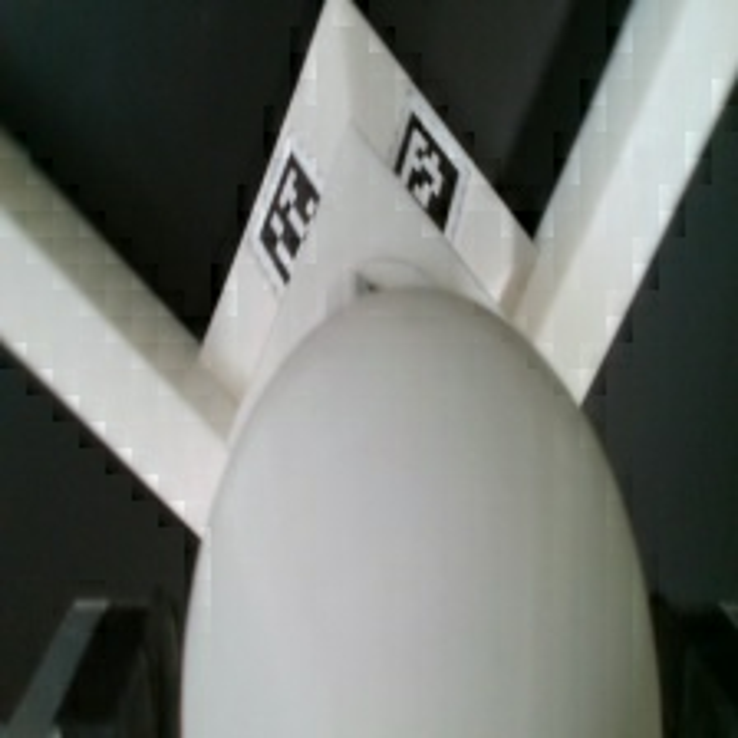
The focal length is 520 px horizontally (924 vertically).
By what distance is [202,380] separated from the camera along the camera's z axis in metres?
0.17

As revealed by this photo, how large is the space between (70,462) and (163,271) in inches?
2.20

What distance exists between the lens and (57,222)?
0.545 ft

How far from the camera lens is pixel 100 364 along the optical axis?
0.15m

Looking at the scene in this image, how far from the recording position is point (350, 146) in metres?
0.12

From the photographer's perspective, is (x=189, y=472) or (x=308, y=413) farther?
(x=189, y=472)

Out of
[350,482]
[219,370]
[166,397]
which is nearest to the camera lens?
[350,482]

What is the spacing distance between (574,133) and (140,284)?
156 millimetres

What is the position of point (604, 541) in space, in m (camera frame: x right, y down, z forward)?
(0.029, 0.013, 0.065)

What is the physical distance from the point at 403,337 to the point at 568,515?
23mm

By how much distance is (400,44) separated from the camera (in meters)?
0.18

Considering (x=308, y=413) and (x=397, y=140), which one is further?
(x=397, y=140)

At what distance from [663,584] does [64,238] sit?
0.24 m

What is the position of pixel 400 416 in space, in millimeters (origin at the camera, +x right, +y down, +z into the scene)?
(3, 4, 61)

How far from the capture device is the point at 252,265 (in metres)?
0.17

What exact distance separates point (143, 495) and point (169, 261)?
0.05 m

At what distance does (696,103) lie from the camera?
156mm

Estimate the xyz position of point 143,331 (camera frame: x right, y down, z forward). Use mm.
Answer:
(-73, -6, 165)

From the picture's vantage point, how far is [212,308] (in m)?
0.19

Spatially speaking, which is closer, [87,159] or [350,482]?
[350,482]

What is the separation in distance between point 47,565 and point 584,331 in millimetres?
202

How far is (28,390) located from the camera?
18.9cm

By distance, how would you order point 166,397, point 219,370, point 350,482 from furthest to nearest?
point 219,370 > point 166,397 > point 350,482
